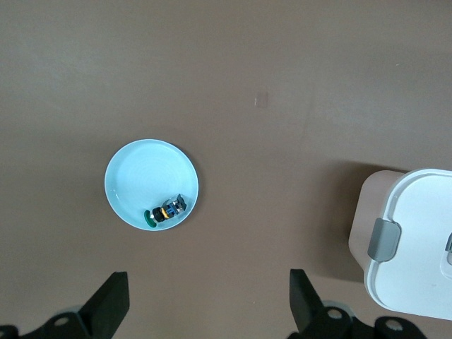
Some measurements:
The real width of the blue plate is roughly 0.187m.
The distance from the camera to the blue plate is 0.552m.
